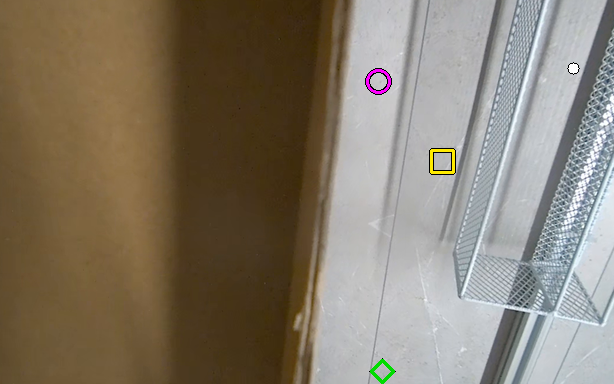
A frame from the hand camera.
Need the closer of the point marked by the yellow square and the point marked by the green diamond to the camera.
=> The point marked by the yellow square is closest.
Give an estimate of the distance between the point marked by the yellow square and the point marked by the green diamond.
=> It comes to 31.5 cm.
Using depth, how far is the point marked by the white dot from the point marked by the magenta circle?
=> Just about 19.1 cm.
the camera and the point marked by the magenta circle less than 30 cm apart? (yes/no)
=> no
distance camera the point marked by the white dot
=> Its depth is about 43.9 cm.
